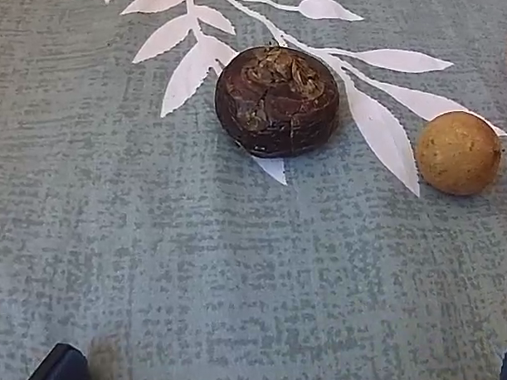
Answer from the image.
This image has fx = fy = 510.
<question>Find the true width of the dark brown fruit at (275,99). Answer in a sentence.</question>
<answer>That'd be about 3.9 centimetres.</answer>
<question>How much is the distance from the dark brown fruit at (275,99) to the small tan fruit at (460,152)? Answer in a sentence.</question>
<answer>That's roughly 5.8 centimetres.</answer>
